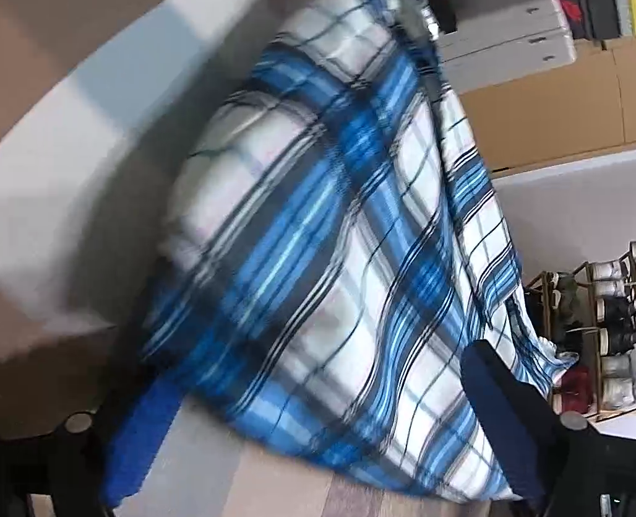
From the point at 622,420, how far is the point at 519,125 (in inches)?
59.35

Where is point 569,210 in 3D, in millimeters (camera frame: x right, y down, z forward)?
(1363, -248, 1742)

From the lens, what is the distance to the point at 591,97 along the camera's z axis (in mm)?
1437

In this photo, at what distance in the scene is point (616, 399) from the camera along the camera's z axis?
0.977 metres

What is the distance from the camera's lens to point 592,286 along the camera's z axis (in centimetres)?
121.8

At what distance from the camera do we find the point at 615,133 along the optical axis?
153.3cm

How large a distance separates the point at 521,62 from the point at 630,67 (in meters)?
0.881

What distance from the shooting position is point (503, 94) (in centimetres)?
160.9

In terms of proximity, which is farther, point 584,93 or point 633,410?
point 584,93

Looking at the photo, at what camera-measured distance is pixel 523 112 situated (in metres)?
1.653

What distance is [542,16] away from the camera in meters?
0.882

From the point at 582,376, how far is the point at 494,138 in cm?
130.4

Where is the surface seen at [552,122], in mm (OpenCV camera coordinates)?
(1229, -698, 1639)

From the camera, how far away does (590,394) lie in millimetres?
1075

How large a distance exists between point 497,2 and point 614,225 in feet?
4.182

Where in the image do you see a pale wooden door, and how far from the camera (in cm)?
[635,81], 125.6 cm
